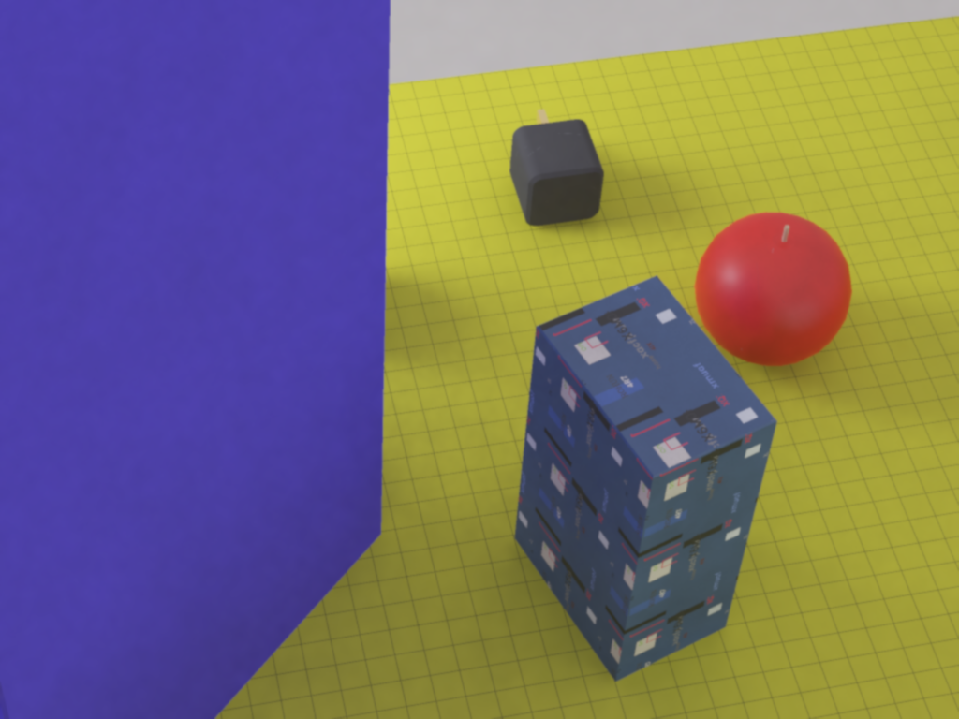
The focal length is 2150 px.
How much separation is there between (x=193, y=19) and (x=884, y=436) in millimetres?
544

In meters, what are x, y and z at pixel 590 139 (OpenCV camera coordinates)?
(0.061, -0.121, 1.183)

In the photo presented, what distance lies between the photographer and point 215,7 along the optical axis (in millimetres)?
691

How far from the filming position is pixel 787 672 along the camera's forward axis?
1.018 m

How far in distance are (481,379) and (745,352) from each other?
5.40 inches

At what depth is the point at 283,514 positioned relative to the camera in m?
0.941

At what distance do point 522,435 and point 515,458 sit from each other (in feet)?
0.049

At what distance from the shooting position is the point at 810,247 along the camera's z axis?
43.03 inches

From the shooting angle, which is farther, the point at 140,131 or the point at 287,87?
the point at 287,87

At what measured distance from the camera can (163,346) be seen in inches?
30.38

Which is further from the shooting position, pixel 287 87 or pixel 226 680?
pixel 226 680

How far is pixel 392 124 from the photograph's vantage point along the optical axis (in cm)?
123.9

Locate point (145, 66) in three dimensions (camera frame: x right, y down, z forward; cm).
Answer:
(-10.4, -9.2, 67.2)

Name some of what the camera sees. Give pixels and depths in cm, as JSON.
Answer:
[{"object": "charger", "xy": [555, 171], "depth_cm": 116.3}]

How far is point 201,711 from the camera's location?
0.971 metres

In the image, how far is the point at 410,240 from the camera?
1183mm

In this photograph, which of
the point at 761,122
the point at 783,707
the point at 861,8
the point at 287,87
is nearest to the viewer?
the point at 287,87

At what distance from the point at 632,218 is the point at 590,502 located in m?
0.287
